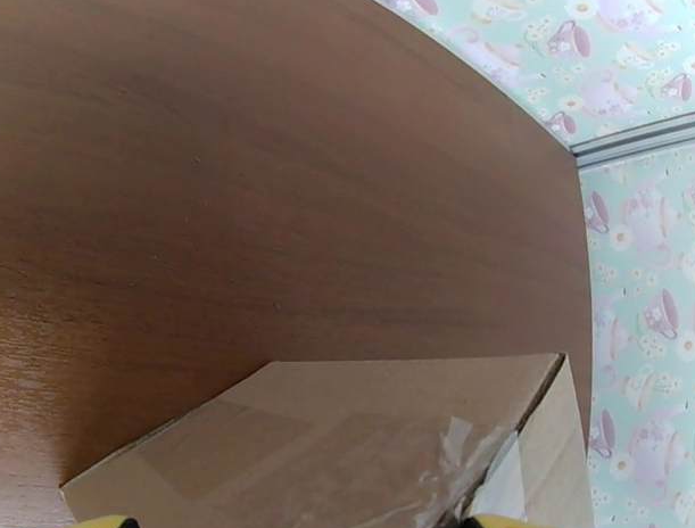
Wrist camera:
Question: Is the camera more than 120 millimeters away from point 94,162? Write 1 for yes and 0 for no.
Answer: 1

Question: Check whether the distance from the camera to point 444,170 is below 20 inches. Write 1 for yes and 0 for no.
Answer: 1

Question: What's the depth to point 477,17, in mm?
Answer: Approximately 431 millimeters

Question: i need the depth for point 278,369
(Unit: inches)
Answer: Approximately 8.9 inches

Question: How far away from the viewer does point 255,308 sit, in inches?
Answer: Approximately 9.8 inches

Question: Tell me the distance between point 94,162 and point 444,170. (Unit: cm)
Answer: Approximately 26.9 centimeters

